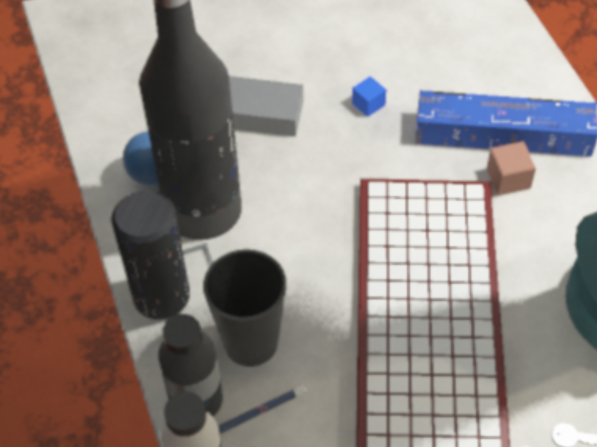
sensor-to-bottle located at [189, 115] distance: 90.0cm
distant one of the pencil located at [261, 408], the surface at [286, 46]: the surface at [286, 46]
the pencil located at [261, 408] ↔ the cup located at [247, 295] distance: 10.0cm
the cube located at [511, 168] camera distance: 104.9cm
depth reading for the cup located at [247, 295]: 96.8cm
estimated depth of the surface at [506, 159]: 105.6cm
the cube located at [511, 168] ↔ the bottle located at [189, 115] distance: 33.4cm
